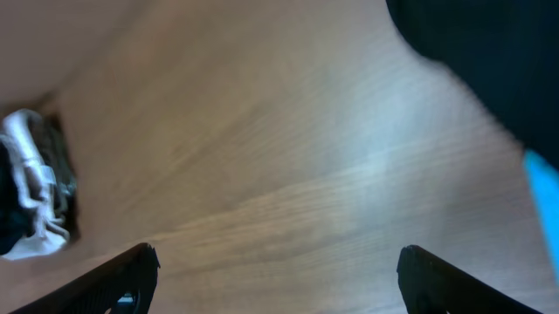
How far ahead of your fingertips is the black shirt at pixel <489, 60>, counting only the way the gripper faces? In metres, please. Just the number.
0.19
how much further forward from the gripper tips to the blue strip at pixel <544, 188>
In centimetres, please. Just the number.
14
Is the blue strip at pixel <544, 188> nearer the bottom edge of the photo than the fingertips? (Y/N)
N
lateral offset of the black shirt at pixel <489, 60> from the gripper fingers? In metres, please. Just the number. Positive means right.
0.19
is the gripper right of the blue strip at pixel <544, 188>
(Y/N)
N
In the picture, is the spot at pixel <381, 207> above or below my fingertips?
above
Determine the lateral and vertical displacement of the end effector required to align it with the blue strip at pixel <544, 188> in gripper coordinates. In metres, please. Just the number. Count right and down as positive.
(0.23, 0.06)
